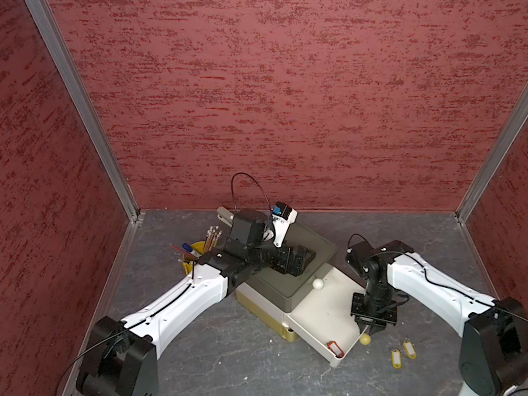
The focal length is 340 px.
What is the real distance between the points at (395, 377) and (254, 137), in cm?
77.0
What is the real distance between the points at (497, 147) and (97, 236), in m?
1.238
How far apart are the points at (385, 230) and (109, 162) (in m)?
0.925
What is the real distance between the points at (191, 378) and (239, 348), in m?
0.138
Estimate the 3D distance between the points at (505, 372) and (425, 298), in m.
0.148
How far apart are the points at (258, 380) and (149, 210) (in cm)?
73.0
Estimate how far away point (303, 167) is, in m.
1.124
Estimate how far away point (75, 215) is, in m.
0.930
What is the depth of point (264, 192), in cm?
119.7
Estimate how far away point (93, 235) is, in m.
1.025
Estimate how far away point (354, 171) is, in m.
1.133
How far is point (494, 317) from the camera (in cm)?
51.8
